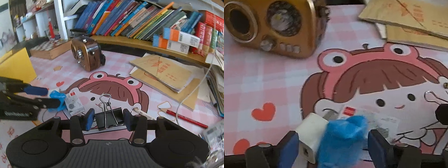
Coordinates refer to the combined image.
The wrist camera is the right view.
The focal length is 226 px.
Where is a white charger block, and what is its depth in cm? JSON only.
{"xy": [310, 136], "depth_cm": 17.2}
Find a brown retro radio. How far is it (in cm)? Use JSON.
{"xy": [273, 17], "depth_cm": 24.8}
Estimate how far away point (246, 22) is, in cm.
26.2
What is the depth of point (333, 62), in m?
0.280
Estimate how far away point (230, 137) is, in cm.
19.4
